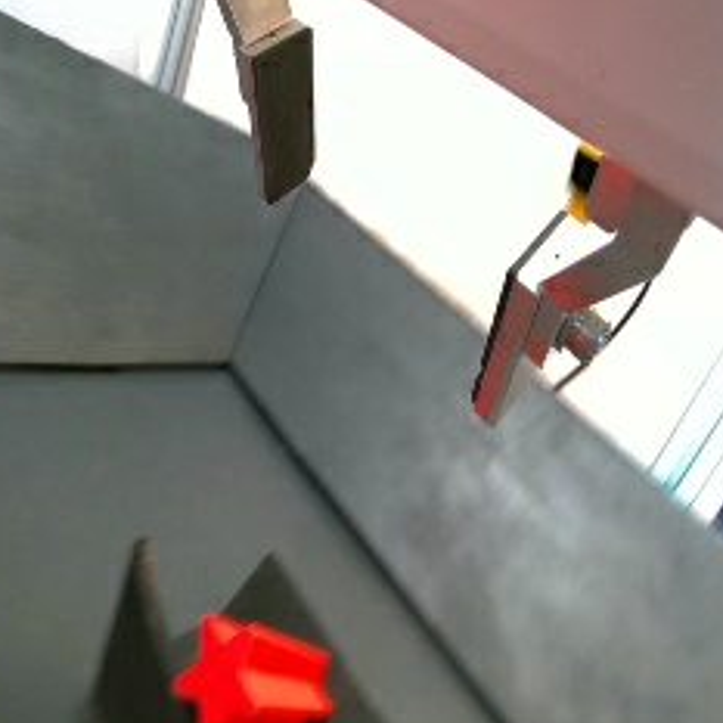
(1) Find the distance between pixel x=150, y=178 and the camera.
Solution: It's about 44.8 cm away.
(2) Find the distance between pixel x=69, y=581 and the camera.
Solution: It's about 25.9 cm away.
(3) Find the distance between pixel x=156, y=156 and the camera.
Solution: It's about 45.6 cm away.
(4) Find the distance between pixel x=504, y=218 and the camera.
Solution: It's about 57.0 cm away.
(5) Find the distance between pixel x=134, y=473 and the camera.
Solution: It's about 34.0 cm away.
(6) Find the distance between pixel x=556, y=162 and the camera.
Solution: It's about 54.0 cm away.
